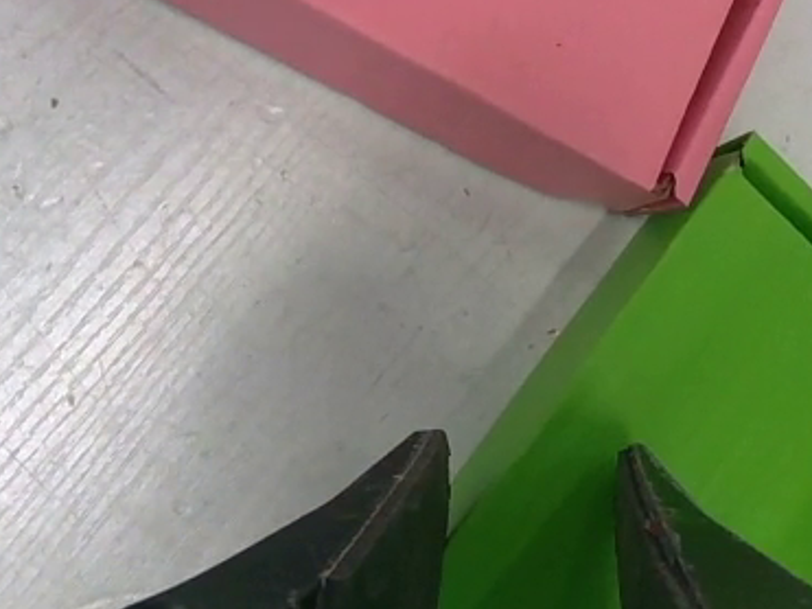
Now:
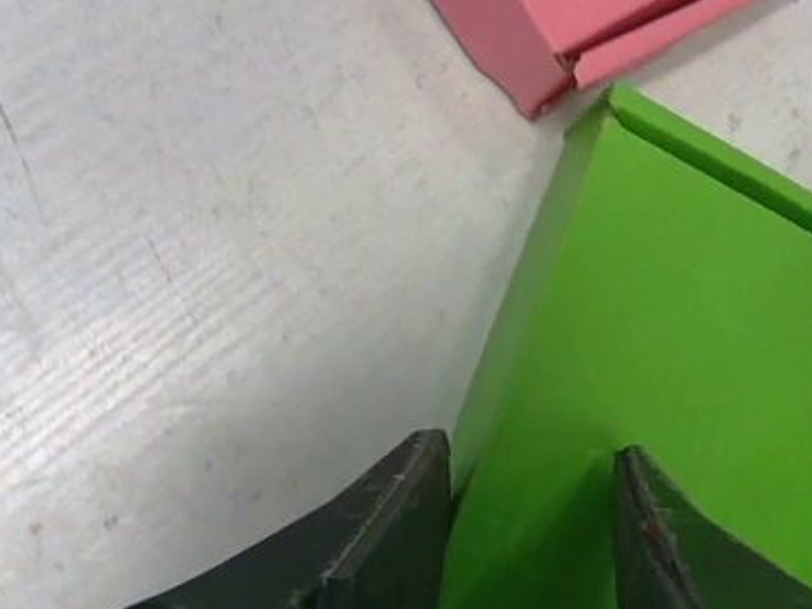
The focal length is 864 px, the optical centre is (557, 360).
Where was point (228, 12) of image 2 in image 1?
[25, 176]
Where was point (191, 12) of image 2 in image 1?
out of view
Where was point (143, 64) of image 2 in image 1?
out of view
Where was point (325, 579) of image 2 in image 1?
on the gripper
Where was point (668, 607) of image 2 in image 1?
on the gripper
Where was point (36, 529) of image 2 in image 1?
out of view
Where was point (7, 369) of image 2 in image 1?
out of view
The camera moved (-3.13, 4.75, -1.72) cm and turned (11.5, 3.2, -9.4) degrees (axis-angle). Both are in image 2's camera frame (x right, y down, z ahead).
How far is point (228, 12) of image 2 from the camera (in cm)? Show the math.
Match in image 1: (25, 176)
Lens distortion: too large to triangulate
Depth by eye ≈ 15.8 cm
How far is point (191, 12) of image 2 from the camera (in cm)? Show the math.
Match in image 1: out of view, so can't triangulate
Depth by eye ≈ 15.6 cm
